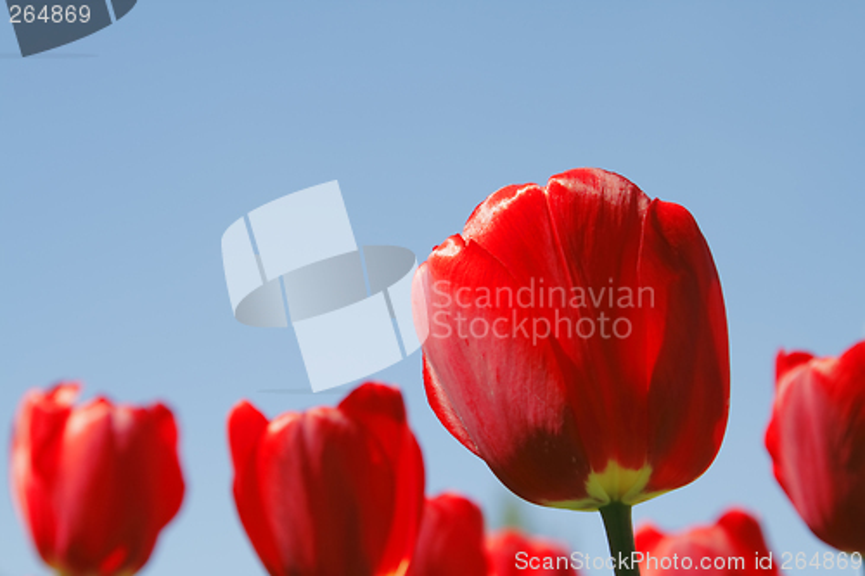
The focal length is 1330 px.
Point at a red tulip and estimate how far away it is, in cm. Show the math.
Position in the image: (578, 339)
Opposite edges: (506, 187), (647, 499)
Size in pixels = √((647 − 506)² + (499 − 187)²) = 342 px
Actual size ≈ 7.0 cm
Depth = focal length × actual size ÷ size in pixels = 1330 × 7.0 ÷ 342 = 27.2 cm
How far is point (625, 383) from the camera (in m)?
0.269
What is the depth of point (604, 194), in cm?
27.3
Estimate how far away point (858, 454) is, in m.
0.338
